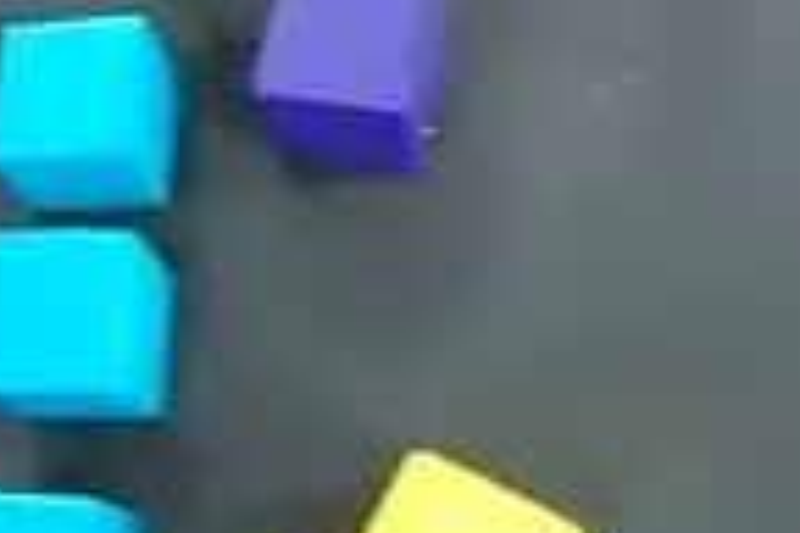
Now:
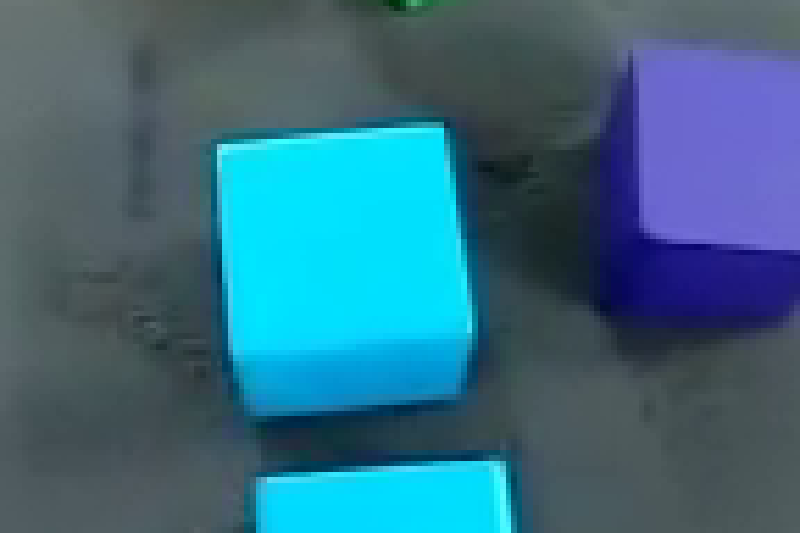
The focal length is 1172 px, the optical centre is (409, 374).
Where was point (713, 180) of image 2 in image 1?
[317, 55]
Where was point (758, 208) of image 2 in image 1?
[342, 74]
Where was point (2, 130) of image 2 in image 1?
out of view
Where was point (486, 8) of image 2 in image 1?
out of view
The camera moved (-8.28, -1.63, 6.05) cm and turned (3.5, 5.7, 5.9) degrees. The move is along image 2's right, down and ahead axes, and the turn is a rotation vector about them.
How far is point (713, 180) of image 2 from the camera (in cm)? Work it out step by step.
Match in image 1: (317, 55)
Lens distortion: too large to triangulate
Depth by eye ≈ 15.0 cm
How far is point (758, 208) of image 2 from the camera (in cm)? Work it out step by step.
Match in image 1: (342, 74)
Lens distortion: too large to triangulate
Depth by eye ≈ 14.9 cm
